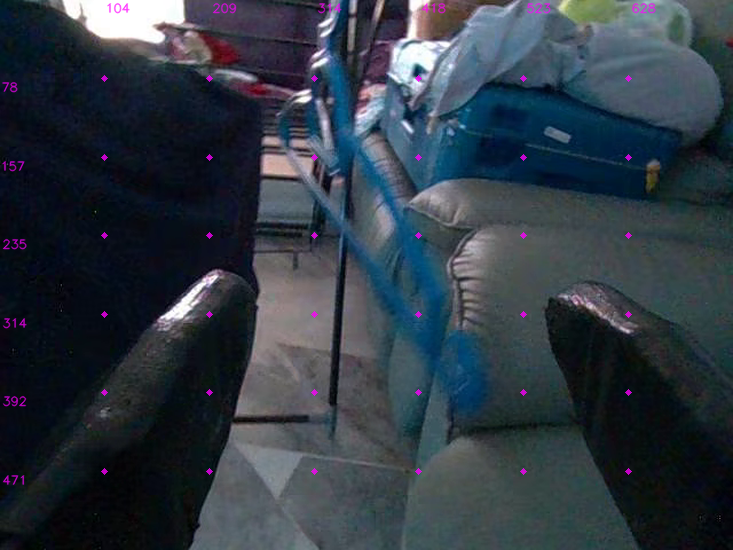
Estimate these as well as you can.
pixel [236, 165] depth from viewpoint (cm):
38
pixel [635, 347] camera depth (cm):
7
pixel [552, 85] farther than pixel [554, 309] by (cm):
62
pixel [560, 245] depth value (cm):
54
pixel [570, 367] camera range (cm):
9
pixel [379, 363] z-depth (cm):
104
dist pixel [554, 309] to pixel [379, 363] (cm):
96
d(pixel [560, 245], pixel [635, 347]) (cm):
50
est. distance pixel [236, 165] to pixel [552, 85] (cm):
56
